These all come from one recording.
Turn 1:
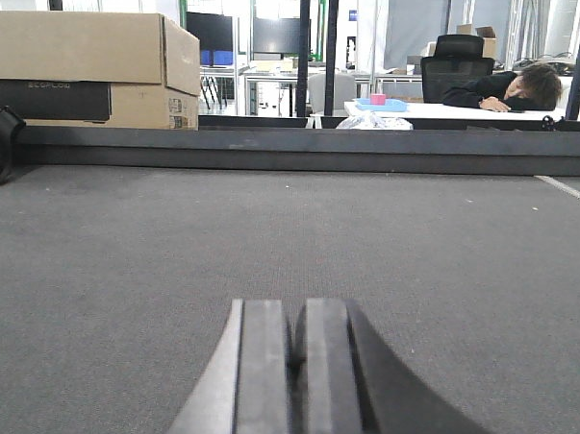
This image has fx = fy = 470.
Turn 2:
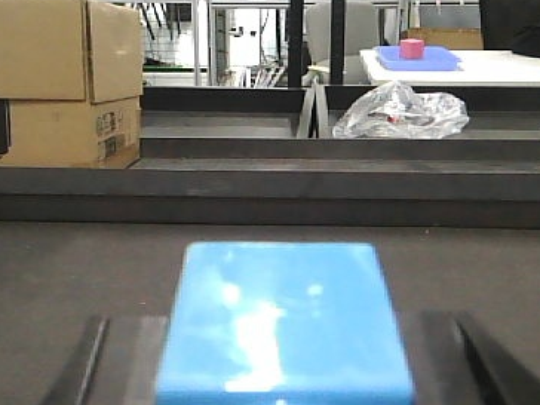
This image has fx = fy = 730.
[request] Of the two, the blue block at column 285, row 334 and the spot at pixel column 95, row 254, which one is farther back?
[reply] spot at pixel column 95, row 254
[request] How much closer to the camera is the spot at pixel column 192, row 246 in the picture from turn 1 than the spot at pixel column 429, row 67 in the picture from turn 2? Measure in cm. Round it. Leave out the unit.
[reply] 155
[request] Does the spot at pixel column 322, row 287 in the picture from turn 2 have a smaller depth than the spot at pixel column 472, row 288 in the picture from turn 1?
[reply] yep
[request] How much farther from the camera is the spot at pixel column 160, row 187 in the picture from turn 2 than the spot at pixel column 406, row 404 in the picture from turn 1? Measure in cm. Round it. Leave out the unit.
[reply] 87
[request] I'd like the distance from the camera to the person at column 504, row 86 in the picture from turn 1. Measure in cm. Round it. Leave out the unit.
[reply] 232
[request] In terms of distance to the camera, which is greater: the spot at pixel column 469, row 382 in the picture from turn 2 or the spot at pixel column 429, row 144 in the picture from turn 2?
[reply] spot at pixel column 429, row 144 in the picture from turn 2
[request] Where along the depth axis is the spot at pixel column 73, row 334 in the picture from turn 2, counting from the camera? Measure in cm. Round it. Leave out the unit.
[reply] 71
